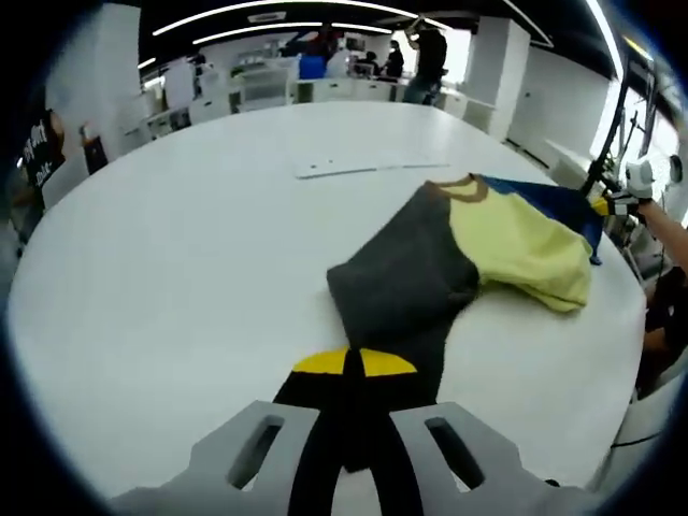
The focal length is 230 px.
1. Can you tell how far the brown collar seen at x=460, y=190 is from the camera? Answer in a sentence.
In this image, the depth of the brown collar seen at x=460, y=190 is roughly 32.5 cm.
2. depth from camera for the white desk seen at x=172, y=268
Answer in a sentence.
The z-distance from the camera to the white desk seen at x=172, y=268 is 19.5 cm.
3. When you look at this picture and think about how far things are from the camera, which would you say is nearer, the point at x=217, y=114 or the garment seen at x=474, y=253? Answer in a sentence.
Checking the point at x=217, y=114 against the garment seen at x=474, y=253, the one with less depth is the garment seen at x=474, y=253.
